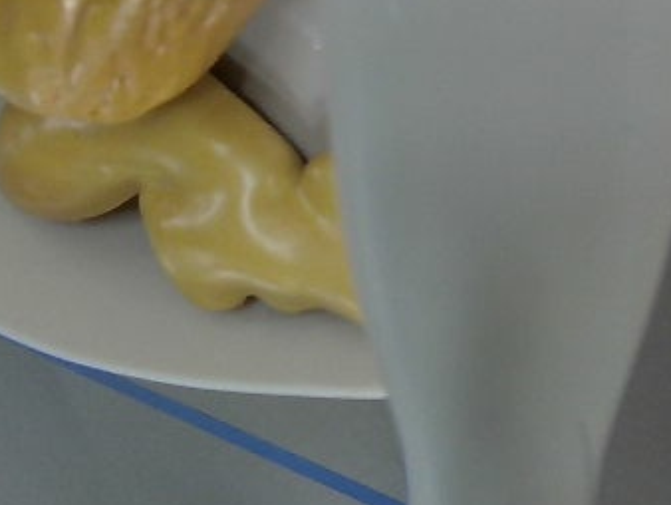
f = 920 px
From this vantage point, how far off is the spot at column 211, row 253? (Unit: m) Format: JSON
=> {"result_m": 0.238}
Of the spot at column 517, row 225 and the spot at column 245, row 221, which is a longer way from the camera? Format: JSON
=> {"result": "spot at column 245, row 221"}
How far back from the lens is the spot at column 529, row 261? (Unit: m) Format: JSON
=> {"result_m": 0.132}
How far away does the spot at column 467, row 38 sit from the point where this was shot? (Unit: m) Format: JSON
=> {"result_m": 0.127}
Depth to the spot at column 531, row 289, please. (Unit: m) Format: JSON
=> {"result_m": 0.132}
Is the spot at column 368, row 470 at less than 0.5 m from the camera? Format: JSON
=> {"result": true}
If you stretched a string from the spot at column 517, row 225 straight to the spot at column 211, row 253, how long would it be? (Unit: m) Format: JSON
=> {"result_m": 0.122}
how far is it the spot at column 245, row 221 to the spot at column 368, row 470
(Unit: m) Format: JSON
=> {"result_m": 0.126}
